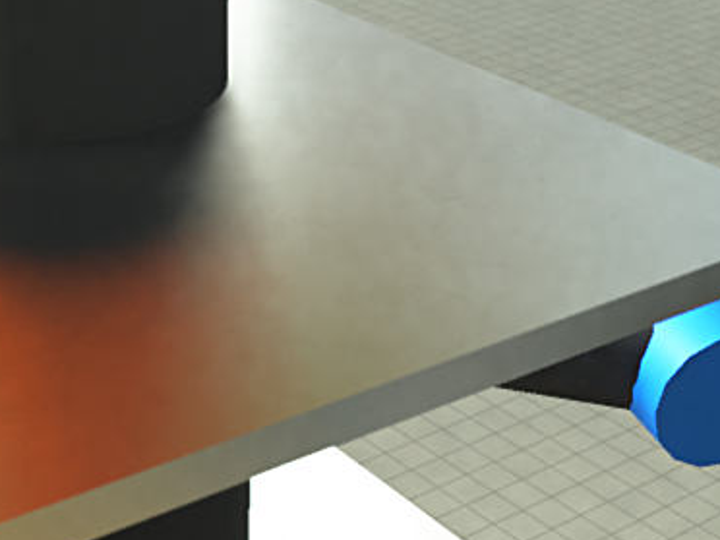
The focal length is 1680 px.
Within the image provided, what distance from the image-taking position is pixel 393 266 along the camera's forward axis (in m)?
0.343

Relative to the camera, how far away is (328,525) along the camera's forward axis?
0.517 m

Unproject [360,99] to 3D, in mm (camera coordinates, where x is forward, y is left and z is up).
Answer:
(428, 0, 43)

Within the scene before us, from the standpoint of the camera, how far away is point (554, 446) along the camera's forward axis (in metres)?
2.510

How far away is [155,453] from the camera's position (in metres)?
0.276

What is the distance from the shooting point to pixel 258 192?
0.374 metres

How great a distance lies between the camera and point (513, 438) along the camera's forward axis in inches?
99.39

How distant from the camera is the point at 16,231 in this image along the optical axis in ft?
1.152

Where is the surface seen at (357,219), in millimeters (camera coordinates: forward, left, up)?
(362, 1, 11)

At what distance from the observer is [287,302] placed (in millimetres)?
326

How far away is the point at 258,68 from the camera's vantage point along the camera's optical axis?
1.465 ft
